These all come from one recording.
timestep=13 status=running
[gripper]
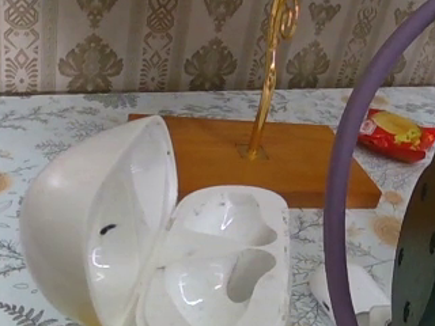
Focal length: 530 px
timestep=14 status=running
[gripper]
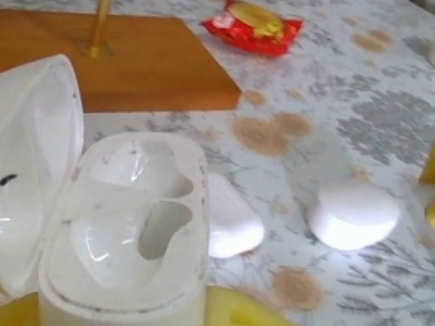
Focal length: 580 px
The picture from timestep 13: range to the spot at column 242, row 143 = 494 mm
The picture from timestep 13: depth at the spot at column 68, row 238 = 64 mm
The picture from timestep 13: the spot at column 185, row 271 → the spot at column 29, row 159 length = 391 mm
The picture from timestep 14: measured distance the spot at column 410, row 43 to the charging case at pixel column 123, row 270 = 700 mm
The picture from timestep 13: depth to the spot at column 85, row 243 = 63 mm
